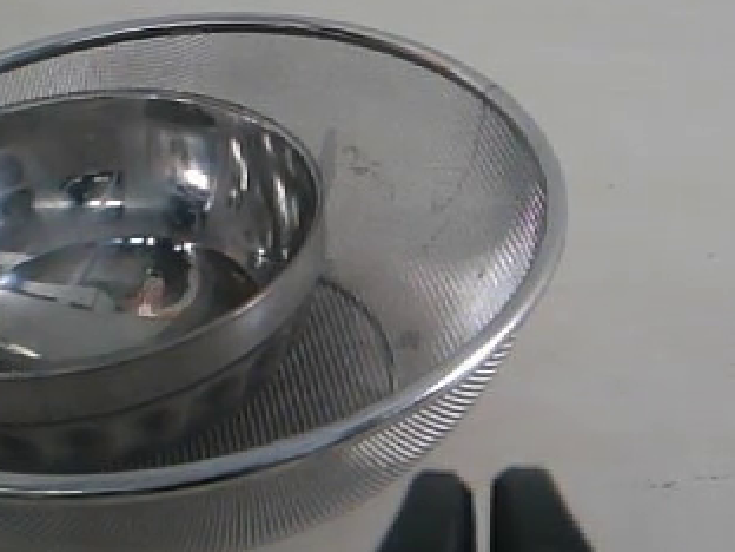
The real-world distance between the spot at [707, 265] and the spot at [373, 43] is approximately 144 mm.
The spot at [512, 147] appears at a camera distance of 330 mm.
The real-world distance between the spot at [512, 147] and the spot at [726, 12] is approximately 274 mm.
